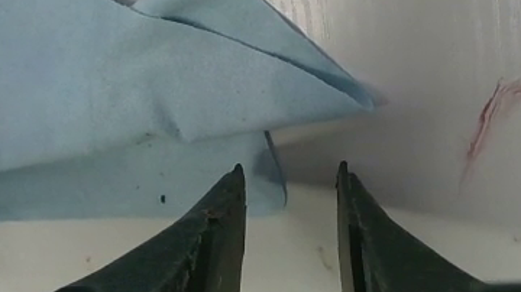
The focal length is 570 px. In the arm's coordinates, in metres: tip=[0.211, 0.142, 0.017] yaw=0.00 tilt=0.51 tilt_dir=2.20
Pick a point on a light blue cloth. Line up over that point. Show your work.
Light blue cloth: at (96, 107)
Going straight down, the gripper lands at: (297, 175)
Error right in the picture: about -0.061 m
Error up in the picture: about 0.012 m
Picture right, in the arm's axes = (cos(yaw), sin(yaw)) = (cos(0.00), sin(0.00)) = (1.000, 0.000)
Picture up, in the arm's axes = (-sin(yaw), cos(yaw)) = (0.000, 1.000)
Move = error right * picture right + error up * picture up = -0.061 * (1.000, 0.000) + 0.012 * (0.000, 1.000) = (-0.061, 0.012) m
Target = tip + move = (0.211, 0.142) + (-0.061, 0.012) = (0.150, 0.154) m
Length of the move = sqrt((-0.061)^2 + 0.012^2) = 0.062 m
Lined up before moving (within 0.02 m)? 0.062 >= 0.02, so no
